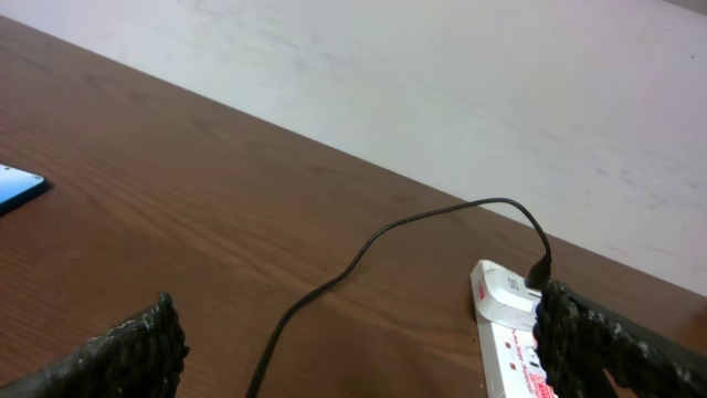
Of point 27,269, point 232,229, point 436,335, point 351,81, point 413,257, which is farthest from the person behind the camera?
point 351,81

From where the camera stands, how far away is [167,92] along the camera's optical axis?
2.001ft

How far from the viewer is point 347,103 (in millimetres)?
598

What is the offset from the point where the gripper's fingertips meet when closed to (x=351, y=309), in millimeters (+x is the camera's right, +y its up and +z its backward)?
(2, -67, -233)

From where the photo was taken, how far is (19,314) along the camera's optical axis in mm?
234

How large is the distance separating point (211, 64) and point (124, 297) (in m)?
0.47

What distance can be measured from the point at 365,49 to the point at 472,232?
32.3 cm

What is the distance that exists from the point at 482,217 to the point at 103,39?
28.97 inches

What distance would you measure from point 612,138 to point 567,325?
58.0 cm

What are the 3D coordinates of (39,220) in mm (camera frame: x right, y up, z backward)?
(-265, -20, -302)

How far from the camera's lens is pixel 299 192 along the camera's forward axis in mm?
470

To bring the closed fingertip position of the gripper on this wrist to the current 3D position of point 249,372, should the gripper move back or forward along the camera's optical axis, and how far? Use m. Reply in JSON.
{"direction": "forward", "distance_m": 0.154}

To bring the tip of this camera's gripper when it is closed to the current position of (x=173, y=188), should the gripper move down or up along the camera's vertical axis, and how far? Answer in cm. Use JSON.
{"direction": "up", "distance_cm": 4.4}

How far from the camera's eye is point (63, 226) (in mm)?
306

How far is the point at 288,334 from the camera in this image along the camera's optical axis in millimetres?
285

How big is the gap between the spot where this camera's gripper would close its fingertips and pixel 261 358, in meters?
0.20

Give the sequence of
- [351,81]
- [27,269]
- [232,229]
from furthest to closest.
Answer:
[351,81]
[232,229]
[27,269]

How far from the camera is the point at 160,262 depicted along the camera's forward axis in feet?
1.00

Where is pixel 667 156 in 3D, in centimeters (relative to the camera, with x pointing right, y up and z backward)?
(46.8, 6.0, -52.3)

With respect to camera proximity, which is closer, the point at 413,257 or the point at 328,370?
the point at 328,370

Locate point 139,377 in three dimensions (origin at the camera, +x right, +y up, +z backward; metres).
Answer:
(-0.047, -0.041, -0.080)

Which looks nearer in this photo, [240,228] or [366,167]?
[240,228]

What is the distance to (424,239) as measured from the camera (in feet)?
1.54

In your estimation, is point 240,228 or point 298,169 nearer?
point 240,228

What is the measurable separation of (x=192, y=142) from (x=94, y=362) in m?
0.47

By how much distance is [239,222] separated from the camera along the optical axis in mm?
382

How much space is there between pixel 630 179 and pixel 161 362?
0.67m
